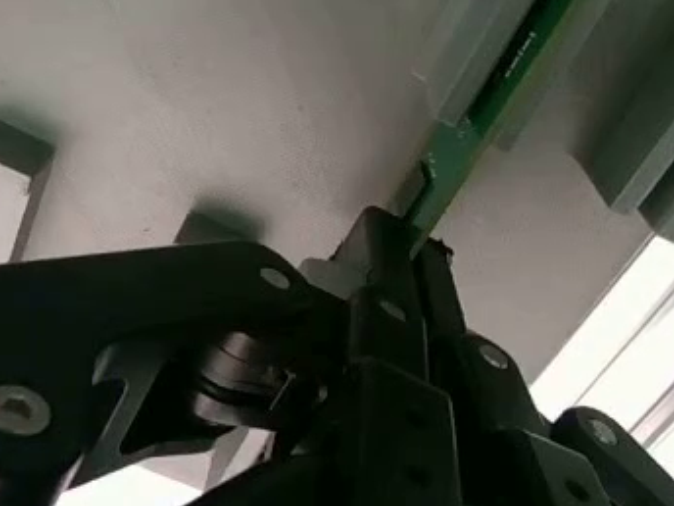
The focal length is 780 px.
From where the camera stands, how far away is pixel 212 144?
0.525 ft

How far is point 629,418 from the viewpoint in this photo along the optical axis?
0.647 feet

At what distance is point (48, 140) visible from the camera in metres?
0.161

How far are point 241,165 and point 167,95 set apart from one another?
2.0cm

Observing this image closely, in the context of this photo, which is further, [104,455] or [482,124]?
[482,124]

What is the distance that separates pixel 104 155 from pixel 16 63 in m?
0.024

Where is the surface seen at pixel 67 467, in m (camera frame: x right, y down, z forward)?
(-0.025, 0.020, 0.072)

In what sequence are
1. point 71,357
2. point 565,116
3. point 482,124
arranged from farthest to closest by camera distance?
point 565,116, point 482,124, point 71,357

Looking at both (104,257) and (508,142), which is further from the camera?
(508,142)

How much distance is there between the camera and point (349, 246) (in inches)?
6.21

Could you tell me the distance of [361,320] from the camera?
4.59 inches

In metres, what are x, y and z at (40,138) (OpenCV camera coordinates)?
(-0.061, -0.023, 0.161)

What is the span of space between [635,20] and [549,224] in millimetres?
43

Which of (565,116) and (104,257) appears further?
(565,116)

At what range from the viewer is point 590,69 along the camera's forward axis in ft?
0.495

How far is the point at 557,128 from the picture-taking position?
15.6 centimetres

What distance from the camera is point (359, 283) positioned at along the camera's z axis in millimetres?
137

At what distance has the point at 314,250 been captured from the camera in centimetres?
17.1

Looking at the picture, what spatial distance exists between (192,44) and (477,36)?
0.055m

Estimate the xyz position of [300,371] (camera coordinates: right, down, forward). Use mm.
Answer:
(-5, 18, 115)

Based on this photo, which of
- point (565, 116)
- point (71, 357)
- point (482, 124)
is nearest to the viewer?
point (71, 357)

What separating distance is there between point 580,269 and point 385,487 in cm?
10.6

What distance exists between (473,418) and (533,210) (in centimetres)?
6.4
